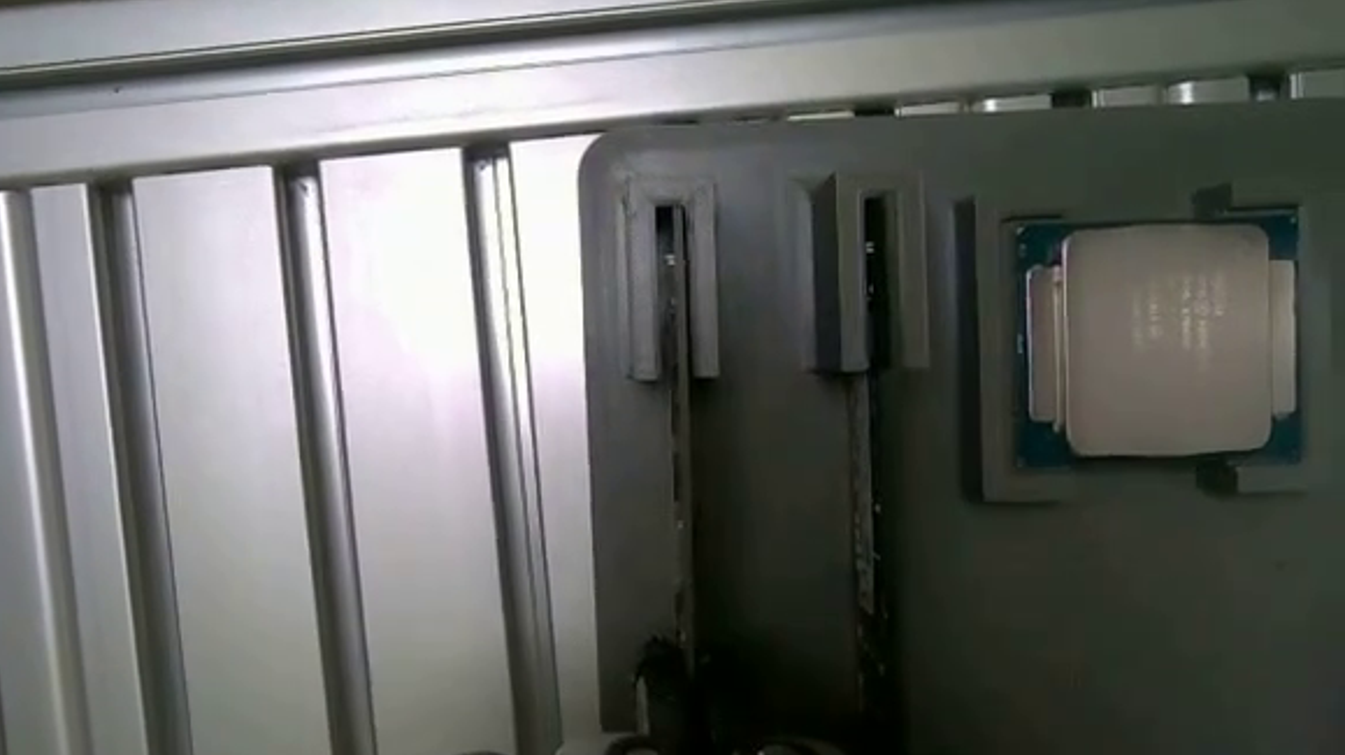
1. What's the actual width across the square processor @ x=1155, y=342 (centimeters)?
Approximately 5.1 centimeters
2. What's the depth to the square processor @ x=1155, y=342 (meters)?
Approximately 0.164 meters
